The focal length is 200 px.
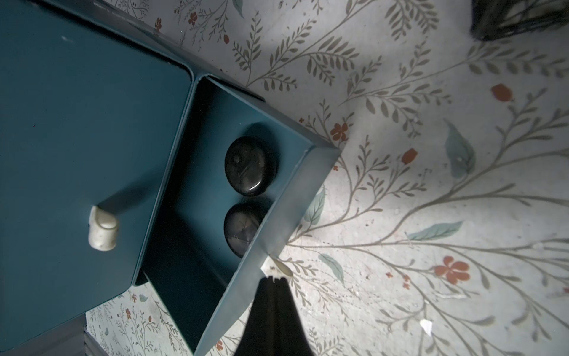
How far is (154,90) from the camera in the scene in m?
0.103

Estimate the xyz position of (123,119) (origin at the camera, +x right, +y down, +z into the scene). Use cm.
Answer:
(-7.6, -2.5, 10.0)

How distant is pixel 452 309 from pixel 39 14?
229 mm

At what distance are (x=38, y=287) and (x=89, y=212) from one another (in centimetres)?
5.0

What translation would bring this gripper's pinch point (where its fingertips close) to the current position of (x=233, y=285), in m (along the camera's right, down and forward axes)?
(-0.026, 0.011, 0.024)

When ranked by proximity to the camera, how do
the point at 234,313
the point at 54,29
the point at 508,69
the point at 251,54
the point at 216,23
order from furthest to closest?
the point at 216,23 > the point at 251,54 > the point at 234,313 > the point at 508,69 > the point at 54,29

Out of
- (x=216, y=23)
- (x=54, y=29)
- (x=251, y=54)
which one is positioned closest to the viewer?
(x=54, y=29)

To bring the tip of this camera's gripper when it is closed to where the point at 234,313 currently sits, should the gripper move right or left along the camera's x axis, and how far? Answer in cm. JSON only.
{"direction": "left", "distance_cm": 3.4}

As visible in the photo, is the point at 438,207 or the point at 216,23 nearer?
the point at 438,207

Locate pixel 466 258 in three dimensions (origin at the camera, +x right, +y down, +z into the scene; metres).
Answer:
(0.111, 0.046, 0.116)

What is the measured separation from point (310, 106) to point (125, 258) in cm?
18.0

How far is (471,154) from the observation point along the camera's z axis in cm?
11.3

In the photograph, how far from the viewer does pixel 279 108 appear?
177 millimetres

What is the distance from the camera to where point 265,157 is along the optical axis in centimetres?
16.2

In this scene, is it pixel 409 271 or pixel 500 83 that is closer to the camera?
pixel 500 83

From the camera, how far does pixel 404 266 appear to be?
5.20 inches

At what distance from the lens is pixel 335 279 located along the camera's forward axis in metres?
0.158

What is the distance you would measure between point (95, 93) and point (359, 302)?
0.644ft

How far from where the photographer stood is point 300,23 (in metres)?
0.162

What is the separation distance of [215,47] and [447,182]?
233 millimetres

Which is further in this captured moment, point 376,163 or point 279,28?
point 279,28

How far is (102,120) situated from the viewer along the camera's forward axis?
0.306 ft

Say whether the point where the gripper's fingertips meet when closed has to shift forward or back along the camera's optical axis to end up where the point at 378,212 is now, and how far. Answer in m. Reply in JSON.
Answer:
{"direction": "forward", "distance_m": 0.044}

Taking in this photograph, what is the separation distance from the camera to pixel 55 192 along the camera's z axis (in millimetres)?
96

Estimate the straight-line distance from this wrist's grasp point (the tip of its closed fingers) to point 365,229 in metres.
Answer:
0.082

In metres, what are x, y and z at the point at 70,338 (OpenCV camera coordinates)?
(-0.523, 0.391, 0.508)
